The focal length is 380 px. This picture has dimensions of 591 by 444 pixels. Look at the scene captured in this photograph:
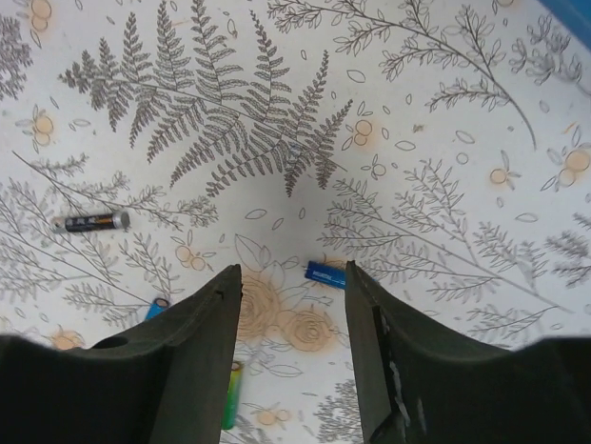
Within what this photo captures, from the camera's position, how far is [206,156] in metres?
0.208

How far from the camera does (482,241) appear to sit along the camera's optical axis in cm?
21.1

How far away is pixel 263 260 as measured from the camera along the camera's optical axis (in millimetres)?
219

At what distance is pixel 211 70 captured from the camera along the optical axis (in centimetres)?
19.9

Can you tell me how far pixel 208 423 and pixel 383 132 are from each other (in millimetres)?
162

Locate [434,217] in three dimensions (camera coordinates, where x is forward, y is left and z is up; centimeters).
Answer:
(20.9, -7.8, 0.2)

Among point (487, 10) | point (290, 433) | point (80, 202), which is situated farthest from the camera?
point (290, 433)

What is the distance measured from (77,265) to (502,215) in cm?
24.9

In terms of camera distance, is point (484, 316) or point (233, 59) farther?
point (484, 316)

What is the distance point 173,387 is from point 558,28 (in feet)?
0.768

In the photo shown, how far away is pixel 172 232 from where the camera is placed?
0.217m

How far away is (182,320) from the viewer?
89 mm

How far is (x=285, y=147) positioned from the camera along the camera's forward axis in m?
0.205

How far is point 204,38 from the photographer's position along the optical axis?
0.641 ft

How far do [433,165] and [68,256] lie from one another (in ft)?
0.719

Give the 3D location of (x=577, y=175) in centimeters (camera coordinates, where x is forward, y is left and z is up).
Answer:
(20.2, -15.4, 2.5)

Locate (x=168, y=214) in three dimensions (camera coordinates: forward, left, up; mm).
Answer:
(215, 73, 4)

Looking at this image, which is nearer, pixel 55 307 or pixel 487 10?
pixel 487 10

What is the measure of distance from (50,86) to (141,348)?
198mm

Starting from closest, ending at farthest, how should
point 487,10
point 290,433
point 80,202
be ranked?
point 487,10 → point 80,202 → point 290,433

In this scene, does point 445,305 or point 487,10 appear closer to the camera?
point 487,10

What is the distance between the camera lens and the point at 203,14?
193 millimetres

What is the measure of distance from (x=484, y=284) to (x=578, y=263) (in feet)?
0.175
